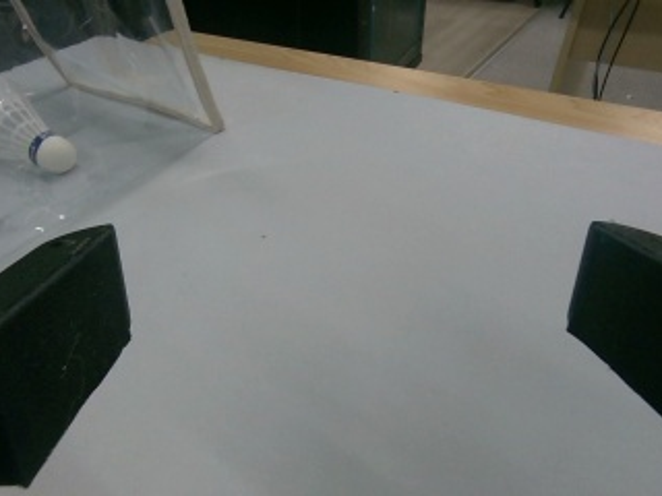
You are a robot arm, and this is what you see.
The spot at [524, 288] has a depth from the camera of 22 centimetres.
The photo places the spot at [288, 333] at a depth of 20 centimetres.
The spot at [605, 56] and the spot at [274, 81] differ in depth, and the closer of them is the spot at [274, 81].
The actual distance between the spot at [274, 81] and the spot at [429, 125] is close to 16 centimetres.
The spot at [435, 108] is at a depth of 36 centimetres.
